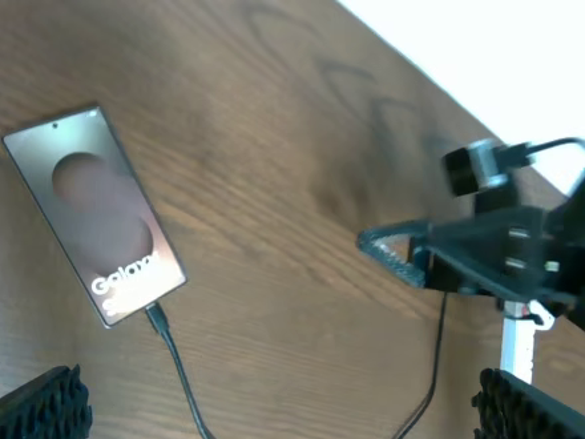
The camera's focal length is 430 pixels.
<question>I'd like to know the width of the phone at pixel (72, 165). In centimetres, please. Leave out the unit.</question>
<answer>7.4</answer>
